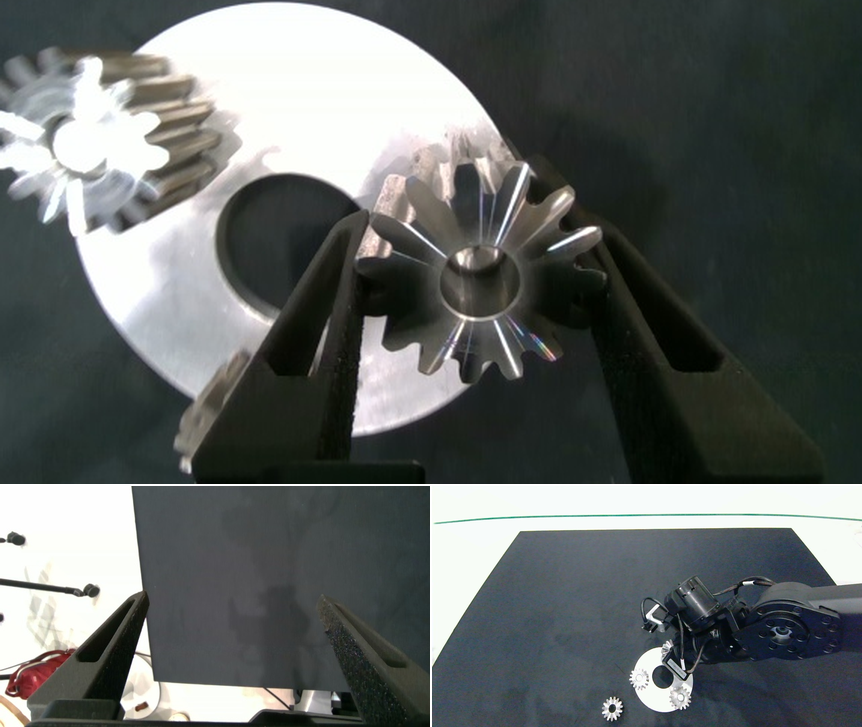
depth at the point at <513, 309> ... 97 mm.
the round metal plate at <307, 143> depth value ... 131 mm.
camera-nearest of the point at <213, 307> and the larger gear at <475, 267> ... The larger gear at <475, 267>.
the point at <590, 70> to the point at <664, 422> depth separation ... 55 mm.
